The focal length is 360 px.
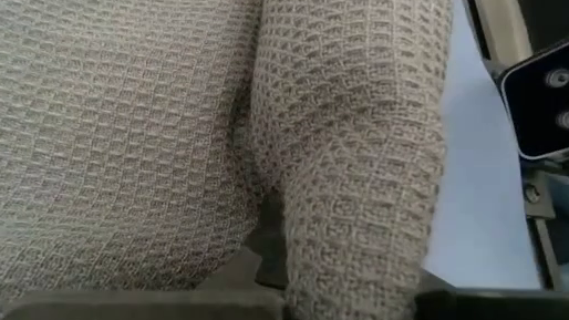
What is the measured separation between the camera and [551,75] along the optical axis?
146 millimetres

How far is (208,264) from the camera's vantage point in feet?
0.31

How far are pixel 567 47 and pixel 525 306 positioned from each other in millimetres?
148

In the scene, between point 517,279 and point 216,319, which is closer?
point 216,319

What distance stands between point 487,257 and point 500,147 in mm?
48

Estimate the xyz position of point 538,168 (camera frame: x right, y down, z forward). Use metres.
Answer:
(0.105, 0.004, 0.153)

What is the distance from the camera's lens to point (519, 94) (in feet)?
0.51

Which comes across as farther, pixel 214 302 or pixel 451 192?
pixel 451 192

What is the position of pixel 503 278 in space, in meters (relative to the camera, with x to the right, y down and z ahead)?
(0.079, 0.043, 0.133)

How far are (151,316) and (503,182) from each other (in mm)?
152

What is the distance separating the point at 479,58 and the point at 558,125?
1.81 inches

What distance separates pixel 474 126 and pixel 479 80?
0.082ft

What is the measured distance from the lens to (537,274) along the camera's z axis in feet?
0.47

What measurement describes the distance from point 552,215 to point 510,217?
0.079 ft

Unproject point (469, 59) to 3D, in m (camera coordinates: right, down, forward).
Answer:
(0.083, -0.045, 0.165)

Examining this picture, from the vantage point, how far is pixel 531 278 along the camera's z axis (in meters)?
0.14

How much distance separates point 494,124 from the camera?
157mm

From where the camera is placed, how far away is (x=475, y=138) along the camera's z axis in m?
0.15

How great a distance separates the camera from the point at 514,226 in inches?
5.66

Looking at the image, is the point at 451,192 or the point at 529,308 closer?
the point at 529,308

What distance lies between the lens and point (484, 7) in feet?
0.62
